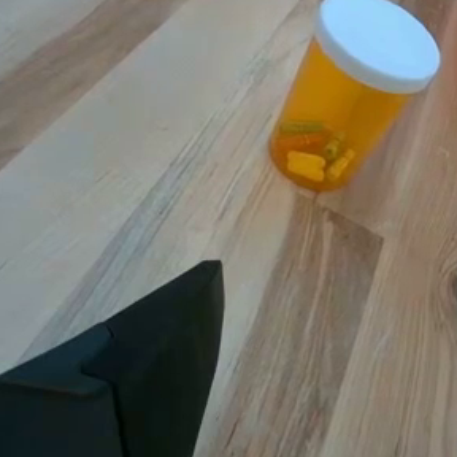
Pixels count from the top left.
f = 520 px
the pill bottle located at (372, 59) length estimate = 8 cm
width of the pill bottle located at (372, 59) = 4 cm
